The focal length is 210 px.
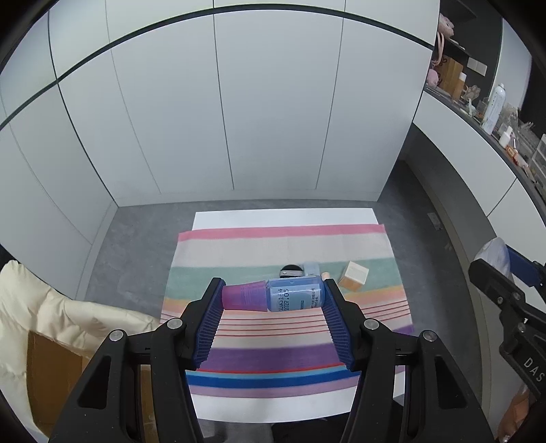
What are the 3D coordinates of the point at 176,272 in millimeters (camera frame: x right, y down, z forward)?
(-233, 100, 473)

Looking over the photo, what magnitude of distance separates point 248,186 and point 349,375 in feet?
3.310

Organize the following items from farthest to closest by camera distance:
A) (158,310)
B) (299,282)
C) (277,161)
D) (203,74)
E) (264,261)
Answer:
(277,161), (158,310), (203,74), (264,261), (299,282)

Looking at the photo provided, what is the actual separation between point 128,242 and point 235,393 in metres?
1.090

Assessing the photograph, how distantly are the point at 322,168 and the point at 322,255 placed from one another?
0.667 metres

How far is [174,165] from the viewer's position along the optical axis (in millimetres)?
978

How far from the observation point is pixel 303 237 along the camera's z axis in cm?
53.7

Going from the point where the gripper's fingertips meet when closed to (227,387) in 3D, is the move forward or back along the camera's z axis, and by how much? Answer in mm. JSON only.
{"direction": "forward", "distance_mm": 196}

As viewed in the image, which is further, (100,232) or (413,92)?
(100,232)

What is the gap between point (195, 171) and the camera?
3.378ft

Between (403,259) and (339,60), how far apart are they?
1.028m

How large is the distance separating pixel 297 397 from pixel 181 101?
1048 millimetres

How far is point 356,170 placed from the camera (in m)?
1.038

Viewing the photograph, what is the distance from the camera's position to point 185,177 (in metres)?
1.055

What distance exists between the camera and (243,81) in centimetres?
66.1

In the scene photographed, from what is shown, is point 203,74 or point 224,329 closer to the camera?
point 224,329

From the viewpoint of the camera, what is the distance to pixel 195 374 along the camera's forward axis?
336mm

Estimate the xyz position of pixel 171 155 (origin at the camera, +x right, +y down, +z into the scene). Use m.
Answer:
(-0.507, -0.383, 0.926)

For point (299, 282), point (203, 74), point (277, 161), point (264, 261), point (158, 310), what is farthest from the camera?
point (277, 161)

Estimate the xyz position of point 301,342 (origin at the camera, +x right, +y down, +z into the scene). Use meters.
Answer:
(0.061, 0.230, 0.386)

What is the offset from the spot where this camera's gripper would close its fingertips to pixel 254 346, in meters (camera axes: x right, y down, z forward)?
(-0.035, 0.200, 0.251)

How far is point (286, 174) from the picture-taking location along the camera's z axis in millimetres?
1068

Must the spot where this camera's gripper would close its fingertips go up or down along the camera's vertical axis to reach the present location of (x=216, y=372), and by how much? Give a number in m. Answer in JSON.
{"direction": "down", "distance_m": 0.252}

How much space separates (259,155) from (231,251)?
2.031 ft

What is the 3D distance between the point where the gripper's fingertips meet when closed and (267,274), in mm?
352

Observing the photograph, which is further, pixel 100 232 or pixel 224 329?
pixel 100 232

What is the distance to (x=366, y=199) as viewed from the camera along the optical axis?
122.7 centimetres
